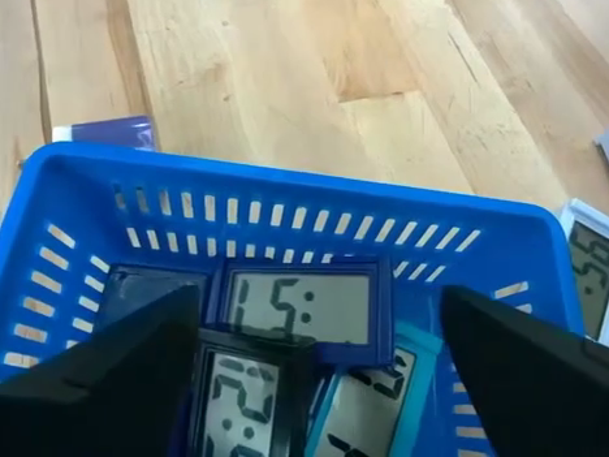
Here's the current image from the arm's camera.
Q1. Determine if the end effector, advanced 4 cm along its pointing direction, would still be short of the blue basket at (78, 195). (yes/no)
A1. No

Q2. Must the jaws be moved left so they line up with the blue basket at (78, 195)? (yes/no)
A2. Yes

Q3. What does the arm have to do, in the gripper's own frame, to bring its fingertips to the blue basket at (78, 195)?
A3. Left by 7.1 cm / up by 2.1 cm / forward by 2.3 cm

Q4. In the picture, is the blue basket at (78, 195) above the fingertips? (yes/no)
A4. Yes

